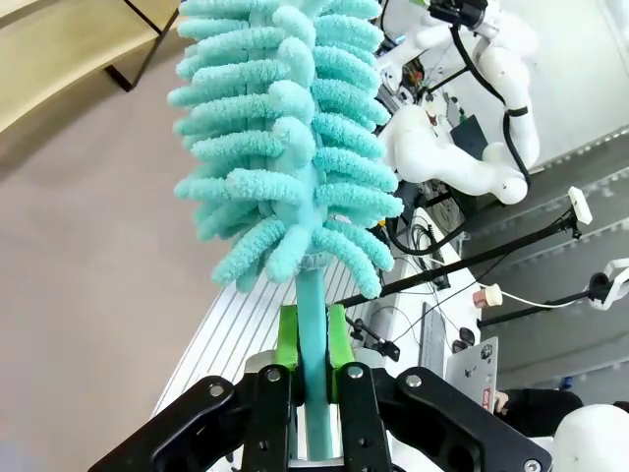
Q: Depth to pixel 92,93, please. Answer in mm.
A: 540 mm
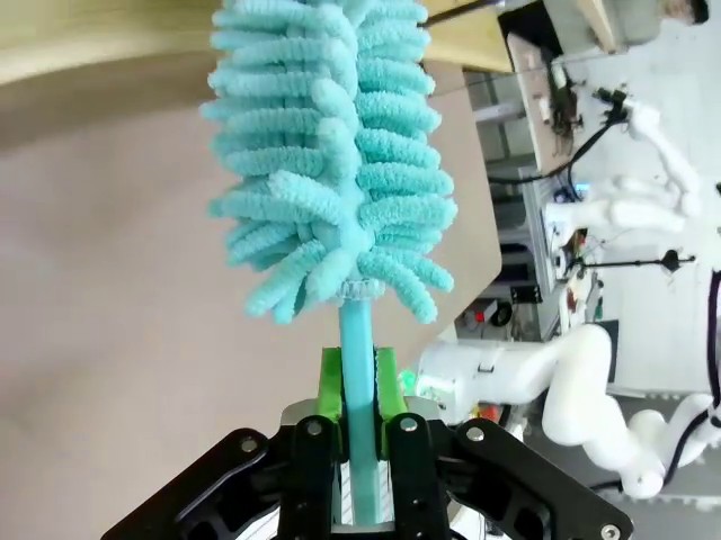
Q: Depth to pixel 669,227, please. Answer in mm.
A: 1363 mm
